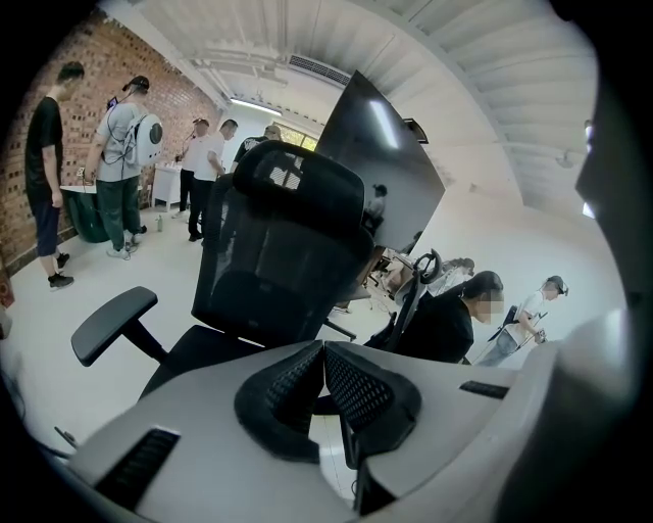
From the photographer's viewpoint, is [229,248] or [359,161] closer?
[229,248]

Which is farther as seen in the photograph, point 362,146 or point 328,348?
point 362,146

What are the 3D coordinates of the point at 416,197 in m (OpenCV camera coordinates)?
(0.582, -0.408, 0.883)

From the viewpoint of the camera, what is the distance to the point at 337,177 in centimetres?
37.3

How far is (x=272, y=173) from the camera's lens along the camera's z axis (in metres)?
0.344

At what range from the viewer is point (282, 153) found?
331 millimetres

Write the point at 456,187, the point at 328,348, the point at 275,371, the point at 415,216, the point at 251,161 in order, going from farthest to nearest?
the point at 456,187
the point at 415,216
the point at 251,161
the point at 328,348
the point at 275,371

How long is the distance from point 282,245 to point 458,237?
11.042 feet

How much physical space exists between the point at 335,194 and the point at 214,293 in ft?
1.544

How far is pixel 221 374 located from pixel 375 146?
0.772 metres

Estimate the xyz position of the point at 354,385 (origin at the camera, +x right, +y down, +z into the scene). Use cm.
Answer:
(1.4, 6.7, 6.8)

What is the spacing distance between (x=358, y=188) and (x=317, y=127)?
3.473m

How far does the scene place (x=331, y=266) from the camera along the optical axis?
0.473 m

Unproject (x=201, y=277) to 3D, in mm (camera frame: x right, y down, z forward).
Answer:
(-406, 56, 415)

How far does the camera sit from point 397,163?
65.6 cm

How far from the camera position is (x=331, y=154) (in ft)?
1.599

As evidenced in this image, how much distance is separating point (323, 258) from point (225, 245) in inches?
11.56

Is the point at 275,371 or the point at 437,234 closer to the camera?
the point at 275,371

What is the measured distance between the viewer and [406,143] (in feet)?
1.997

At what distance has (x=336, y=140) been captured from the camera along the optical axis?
466 mm

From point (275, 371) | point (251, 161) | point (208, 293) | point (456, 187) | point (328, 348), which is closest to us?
point (275, 371)

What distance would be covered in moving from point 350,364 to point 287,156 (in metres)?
0.427

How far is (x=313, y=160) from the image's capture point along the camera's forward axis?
35.4 centimetres
